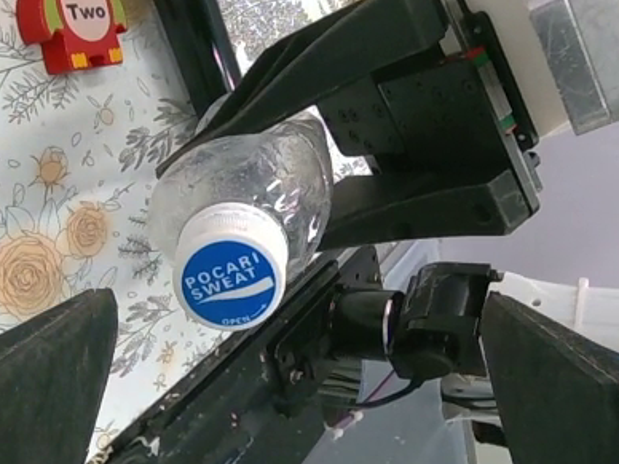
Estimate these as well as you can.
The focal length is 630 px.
If you packed items into a bag while scanning the picture left to right, would the red owl block at 70,11 go in after the cap at 233,249? -> no
When a scanner sweeps this picture from top to bottom, does it reach the cap at 233,249 later than the red owl block at 70,11? -> yes
Looking from the camera, where would a wedge on the red owl block at 70,11 stop it from drifting sideways into the cap at 233,249, left or right? -> right
